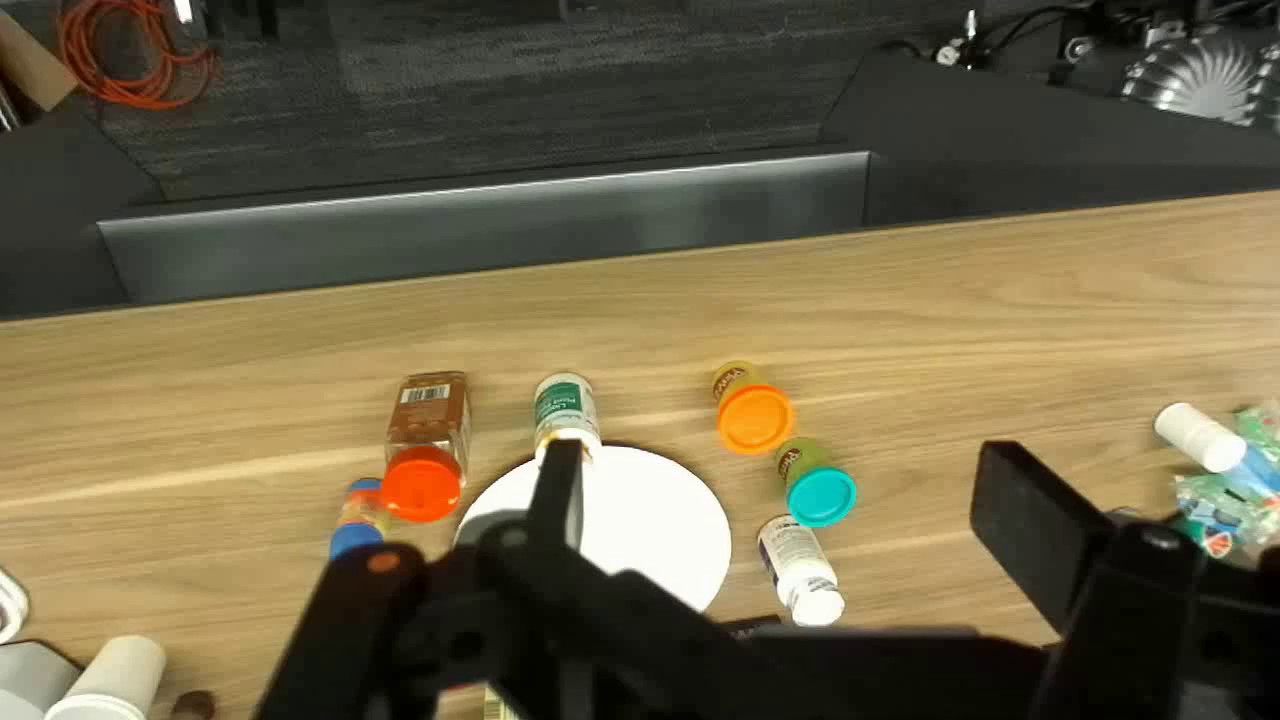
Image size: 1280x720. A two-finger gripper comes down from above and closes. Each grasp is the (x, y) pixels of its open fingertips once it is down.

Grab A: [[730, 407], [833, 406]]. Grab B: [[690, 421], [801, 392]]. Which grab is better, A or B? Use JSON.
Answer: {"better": "B", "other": "finger_hits_object"}

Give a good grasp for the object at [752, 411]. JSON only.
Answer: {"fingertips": [[699, 422], [791, 376]]}

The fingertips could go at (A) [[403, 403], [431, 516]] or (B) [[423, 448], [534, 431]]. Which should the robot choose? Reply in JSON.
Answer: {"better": "A", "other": "finger_hits_object"}

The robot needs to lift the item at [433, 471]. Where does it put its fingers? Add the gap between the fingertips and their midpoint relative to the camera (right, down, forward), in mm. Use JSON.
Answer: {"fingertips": [[372, 469], [484, 452]], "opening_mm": 66, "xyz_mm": [-129, 58, 440]}

